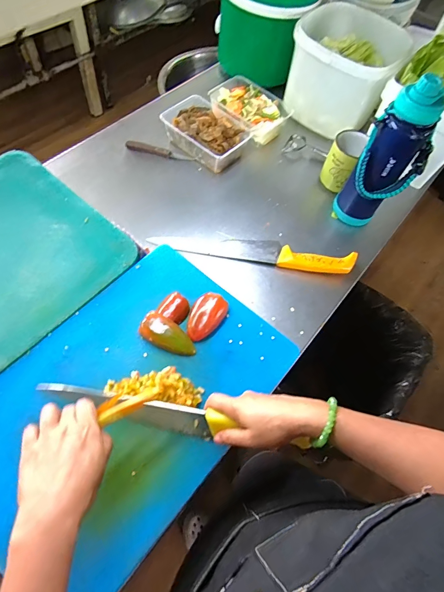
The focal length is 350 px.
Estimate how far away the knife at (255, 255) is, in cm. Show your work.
Edge pixels: (152, 238), (354, 266)
Physical span across the view ≈ 37.3 cm
Span in the image = √((354 - 152)² + (266 - 238)²) = 204 px
Depth = focal length × physical span / span in the image = 350 × 37.3 / 204 = 64.0 cm
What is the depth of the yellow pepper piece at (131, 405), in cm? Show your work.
Edge pixels: (97, 419), (157, 389)
Physical span across the view ≈ 7.9 cm
Span in the image = √((157 - 97)² + (419 - 389)²) = 67 px
Depth = focal length × physical span / span in the image = 350 × 7.9 / 67 = 41.3 cm
